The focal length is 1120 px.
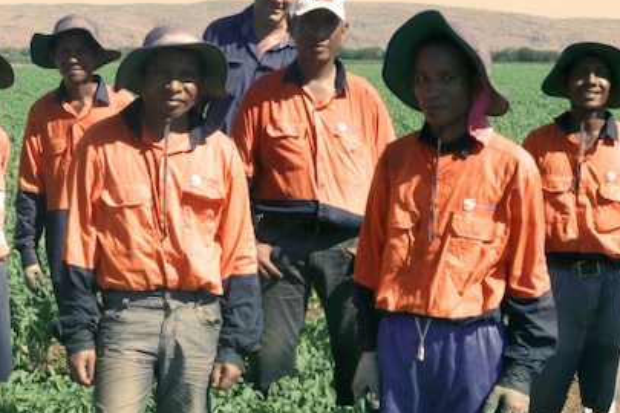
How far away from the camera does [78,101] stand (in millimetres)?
7156

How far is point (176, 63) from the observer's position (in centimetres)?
470

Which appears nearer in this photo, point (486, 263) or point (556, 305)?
point (486, 263)

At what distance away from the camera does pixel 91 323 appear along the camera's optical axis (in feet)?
15.6

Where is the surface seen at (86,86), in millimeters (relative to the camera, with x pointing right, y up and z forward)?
(-1434, 771, 7148)

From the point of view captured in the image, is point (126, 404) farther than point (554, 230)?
No

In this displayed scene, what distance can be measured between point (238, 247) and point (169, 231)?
0.36 metres

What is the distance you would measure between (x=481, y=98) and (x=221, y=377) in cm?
166

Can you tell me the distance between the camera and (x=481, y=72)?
438 cm

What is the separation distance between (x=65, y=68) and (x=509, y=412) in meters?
3.87

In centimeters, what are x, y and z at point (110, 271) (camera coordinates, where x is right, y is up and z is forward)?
(-86, -28, 479)

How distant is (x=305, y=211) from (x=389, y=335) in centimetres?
148

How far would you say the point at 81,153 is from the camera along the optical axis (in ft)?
15.8

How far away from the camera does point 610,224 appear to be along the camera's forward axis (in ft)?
19.0

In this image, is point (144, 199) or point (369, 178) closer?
point (144, 199)

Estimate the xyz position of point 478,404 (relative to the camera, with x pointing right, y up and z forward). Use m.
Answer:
(0.66, -0.78, 4.47)

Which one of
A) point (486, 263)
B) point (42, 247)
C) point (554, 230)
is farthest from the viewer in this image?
point (42, 247)

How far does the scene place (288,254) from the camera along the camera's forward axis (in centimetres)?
603

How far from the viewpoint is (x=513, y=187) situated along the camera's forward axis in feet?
14.6

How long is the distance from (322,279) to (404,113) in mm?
27475

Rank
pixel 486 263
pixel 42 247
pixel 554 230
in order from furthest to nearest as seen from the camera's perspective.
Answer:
pixel 42 247
pixel 554 230
pixel 486 263

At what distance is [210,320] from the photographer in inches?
194

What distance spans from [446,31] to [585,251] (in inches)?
75.9
